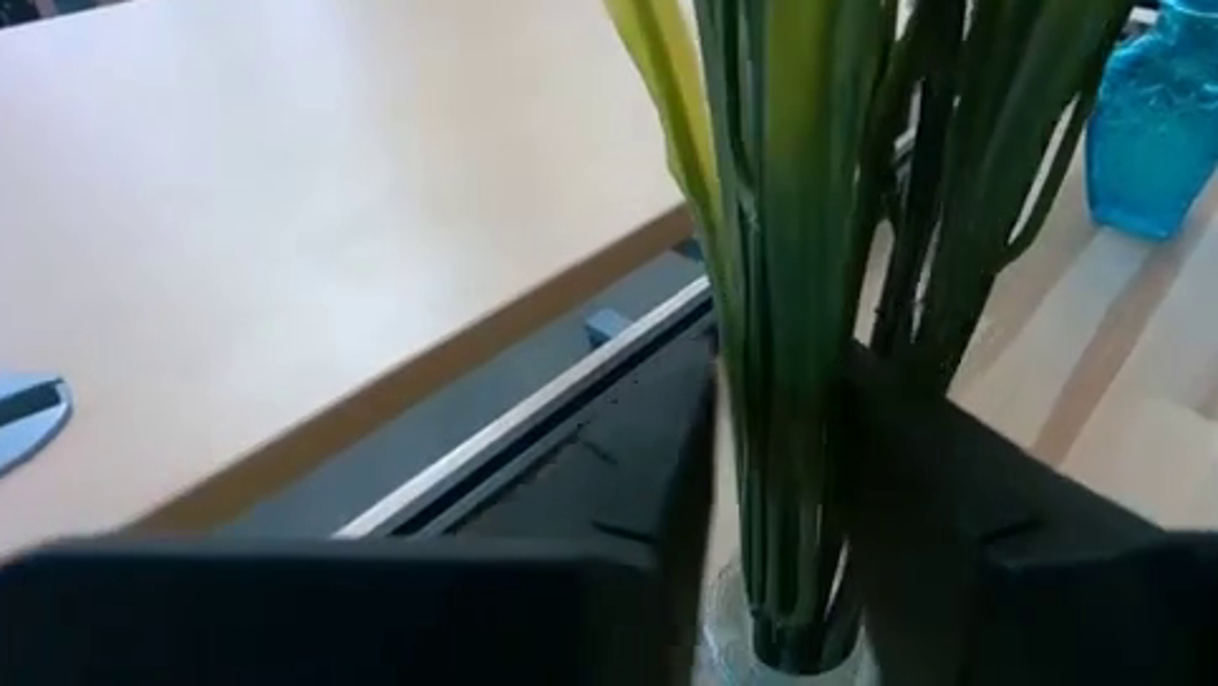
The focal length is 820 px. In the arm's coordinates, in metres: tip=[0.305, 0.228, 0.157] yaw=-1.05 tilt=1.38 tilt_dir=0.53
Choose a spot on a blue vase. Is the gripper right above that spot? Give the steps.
Blue vase: pixel (1183, 79)
Where the gripper would land: (779, 381)
Error right in the picture ≈ 0.218 m
Error up in the picture ≈ 0.292 m
Picture right, in the arm's axes = (cos(yaw), sin(yaw)) = (cos(-1.05), sin(-1.05)) = (0.498, -0.867)
Picture up, in the arm's axes = (-sin(yaw), cos(yaw)) = (0.867, 0.498)
Move = error right × picture right + error up × picture up = 0.218 × (0.498, -0.867) + 0.292 × (0.867, 0.498) = (0.362, -0.044) m
New position = tip + move = (0.305, 0.228) + (0.362, -0.044) = (0.667, 0.184) m
Distance to move = √(0.362² + (-0.044)²) = 0.365 m
Lined up (within 0.02 m)? 0.365 ≥ 0.02, so no
